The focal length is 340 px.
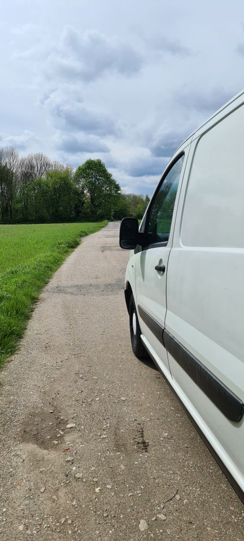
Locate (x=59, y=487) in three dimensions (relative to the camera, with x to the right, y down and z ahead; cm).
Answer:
(-38, 132, 204)

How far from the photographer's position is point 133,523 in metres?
1.79

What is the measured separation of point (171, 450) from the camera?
235cm

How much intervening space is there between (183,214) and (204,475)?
5.43 ft

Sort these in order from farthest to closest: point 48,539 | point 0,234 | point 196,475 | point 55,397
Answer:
point 0,234, point 55,397, point 196,475, point 48,539

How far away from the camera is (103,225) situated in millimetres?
47656

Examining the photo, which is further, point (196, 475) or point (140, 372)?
point (140, 372)

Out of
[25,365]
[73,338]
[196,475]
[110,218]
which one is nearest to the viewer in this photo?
[196,475]

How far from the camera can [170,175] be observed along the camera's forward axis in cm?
277

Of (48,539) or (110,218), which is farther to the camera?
(110,218)

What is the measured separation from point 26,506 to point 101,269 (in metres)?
8.84

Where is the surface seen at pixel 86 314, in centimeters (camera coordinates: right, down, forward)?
(-60, 74, 571)

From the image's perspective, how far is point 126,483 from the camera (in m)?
2.06

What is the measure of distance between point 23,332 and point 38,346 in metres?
0.67

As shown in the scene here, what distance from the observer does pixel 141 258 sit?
325cm

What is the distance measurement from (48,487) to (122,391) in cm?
122

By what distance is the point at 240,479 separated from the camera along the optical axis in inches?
53.2

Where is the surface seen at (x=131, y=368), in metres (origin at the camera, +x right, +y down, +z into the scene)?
(0.10, 1.07, 3.66)

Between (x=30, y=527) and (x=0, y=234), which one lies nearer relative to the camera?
(x=30, y=527)

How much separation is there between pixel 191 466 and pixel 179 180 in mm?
1908

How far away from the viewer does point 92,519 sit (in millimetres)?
1820

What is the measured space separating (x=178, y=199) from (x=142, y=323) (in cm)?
145

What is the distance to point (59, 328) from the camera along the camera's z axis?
4957 mm
